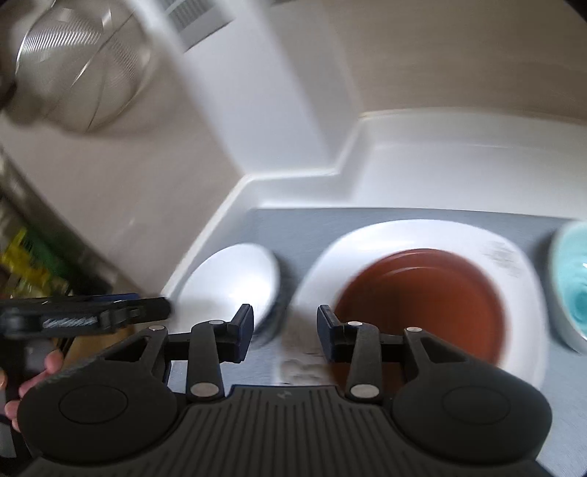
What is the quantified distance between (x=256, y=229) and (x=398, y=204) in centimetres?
18.7

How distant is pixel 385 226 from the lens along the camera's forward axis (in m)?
0.246

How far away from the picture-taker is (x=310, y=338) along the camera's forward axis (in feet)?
0.713

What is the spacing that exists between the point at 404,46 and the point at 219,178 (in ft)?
1.033

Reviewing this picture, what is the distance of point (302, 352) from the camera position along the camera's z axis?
0.688 feet

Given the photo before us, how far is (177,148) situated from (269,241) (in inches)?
6.43

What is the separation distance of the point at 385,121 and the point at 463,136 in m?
0.123

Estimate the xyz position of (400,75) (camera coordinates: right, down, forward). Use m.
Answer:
(0.161, -0.236, 0.298)

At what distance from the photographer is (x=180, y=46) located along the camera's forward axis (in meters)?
0.237

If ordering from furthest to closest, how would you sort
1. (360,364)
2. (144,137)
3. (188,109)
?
(188,109) → (144,137) → (360,364)

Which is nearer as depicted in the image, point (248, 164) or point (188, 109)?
point (188, 109)

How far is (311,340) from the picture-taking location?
217 mm

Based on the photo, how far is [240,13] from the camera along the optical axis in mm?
189

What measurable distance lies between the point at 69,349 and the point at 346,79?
700 mm

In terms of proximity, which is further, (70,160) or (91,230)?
(91,230)

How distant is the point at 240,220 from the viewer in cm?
37.9

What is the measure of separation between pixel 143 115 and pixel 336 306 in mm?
285

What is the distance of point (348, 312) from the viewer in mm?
227

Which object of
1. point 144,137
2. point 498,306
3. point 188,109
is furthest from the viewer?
point 188,109

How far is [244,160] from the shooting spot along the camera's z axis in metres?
0.369

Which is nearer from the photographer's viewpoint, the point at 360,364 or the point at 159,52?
the point at 360,364

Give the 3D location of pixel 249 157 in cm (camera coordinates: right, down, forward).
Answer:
(-4.9, -12.0, 36.1)

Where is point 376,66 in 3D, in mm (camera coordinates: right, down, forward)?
(128, -249, 305)
